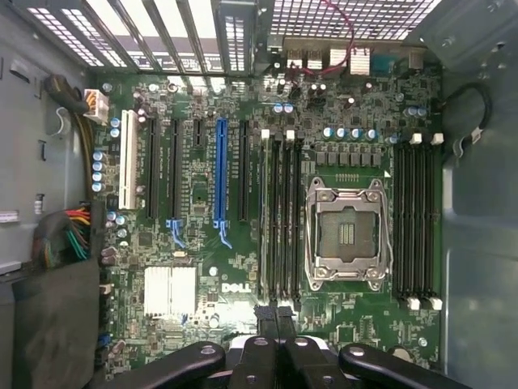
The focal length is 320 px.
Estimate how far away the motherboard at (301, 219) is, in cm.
29.3
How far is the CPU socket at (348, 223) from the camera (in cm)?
29.5
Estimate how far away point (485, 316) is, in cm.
24.6
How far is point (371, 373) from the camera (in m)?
0.086
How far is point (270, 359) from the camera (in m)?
0.089
